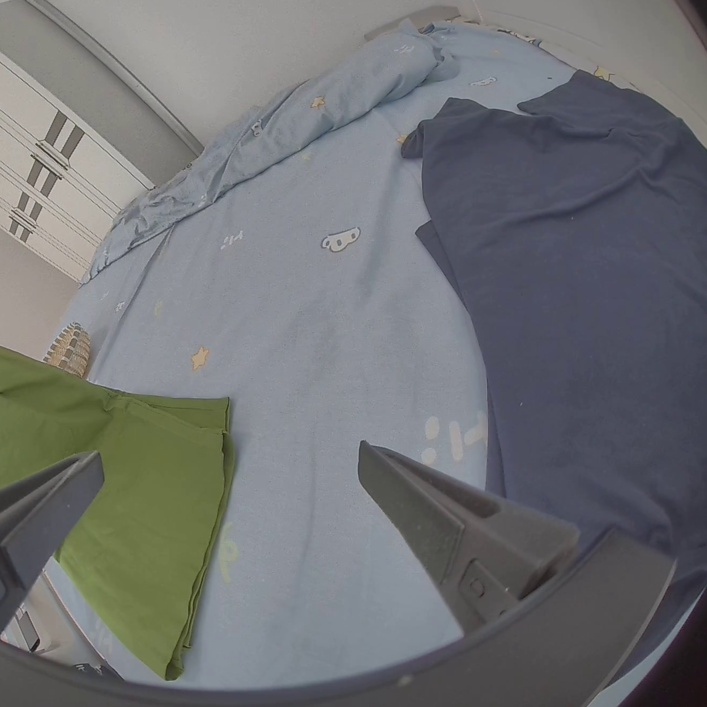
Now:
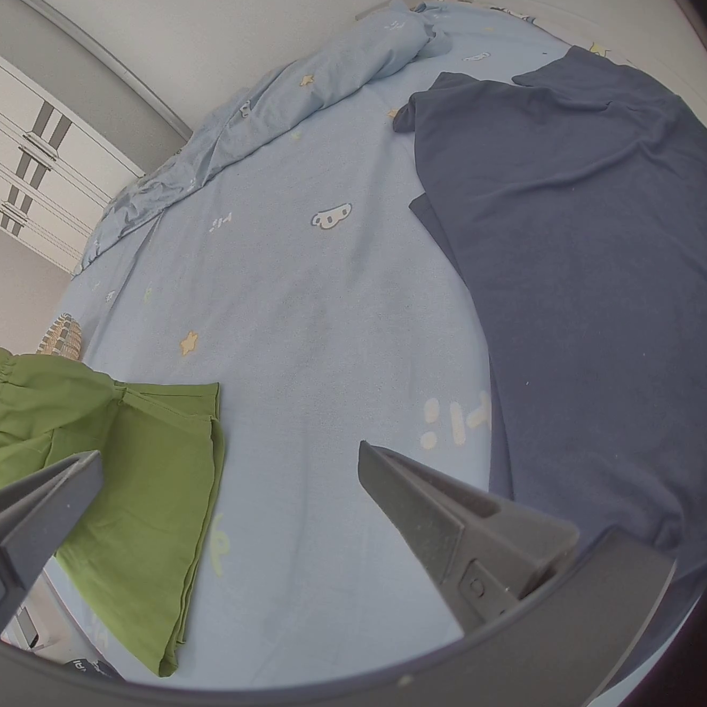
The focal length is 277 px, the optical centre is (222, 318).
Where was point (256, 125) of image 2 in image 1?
[267, 144]
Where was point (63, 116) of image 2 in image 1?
[76, 126]
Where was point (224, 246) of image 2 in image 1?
[235, 264]
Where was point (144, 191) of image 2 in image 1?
[155, 204]
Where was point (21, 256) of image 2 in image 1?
[29, 263]
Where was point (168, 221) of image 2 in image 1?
[179, 236]
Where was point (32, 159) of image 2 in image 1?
[44, 167]
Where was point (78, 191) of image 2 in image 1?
[88, 200]
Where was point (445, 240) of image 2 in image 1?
[449, 267]
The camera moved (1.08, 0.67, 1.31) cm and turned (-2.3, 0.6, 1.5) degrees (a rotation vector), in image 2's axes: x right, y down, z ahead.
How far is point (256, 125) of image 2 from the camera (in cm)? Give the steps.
Same point in image 1: (267, 144)
Lens distortion: too large to triangulate
Depth ≈ 54.2 cm
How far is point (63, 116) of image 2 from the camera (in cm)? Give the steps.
Same point in image 1: (76, 126)
Lens distortion: too large to triangulate
Depth ≈ 106.2 cm
